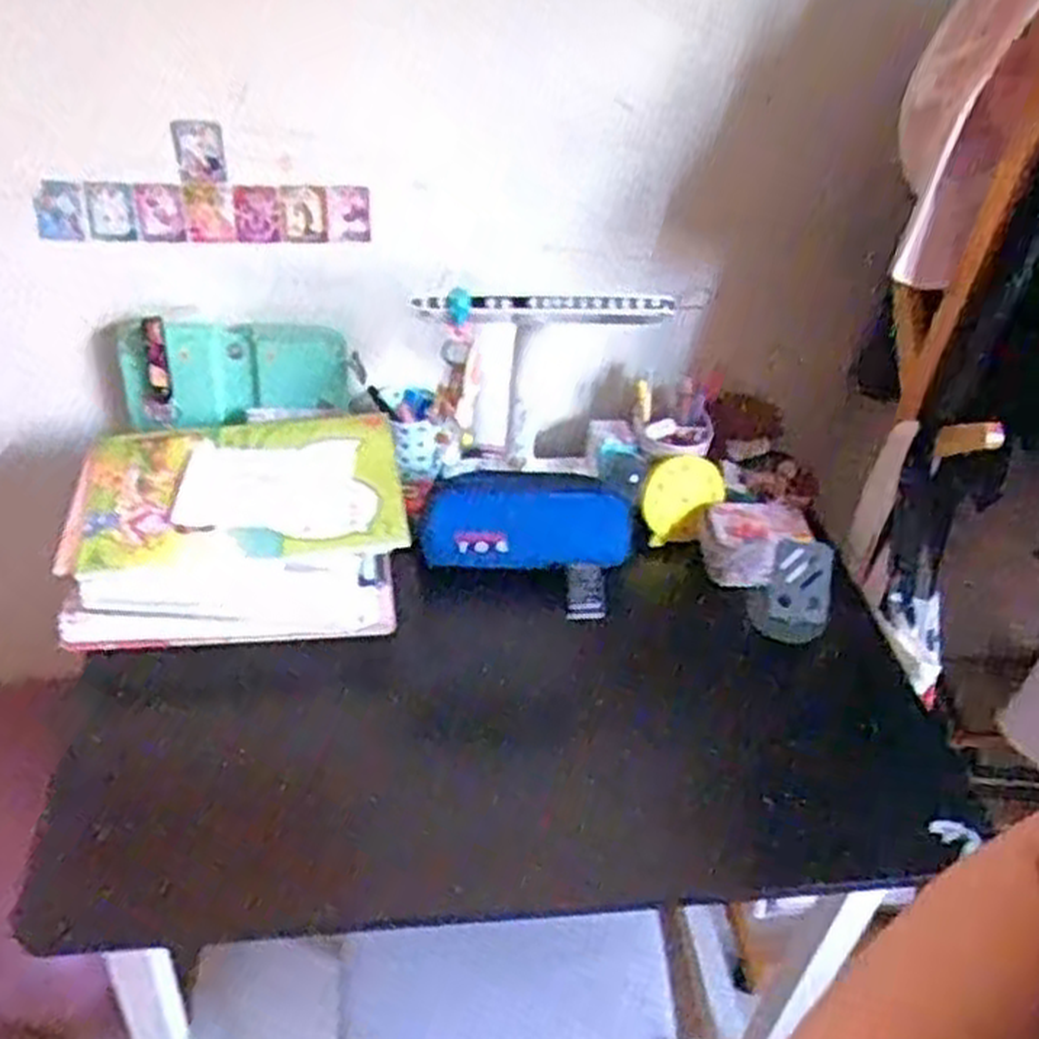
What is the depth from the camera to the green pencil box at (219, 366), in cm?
105.8
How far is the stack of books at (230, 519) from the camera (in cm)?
101.2
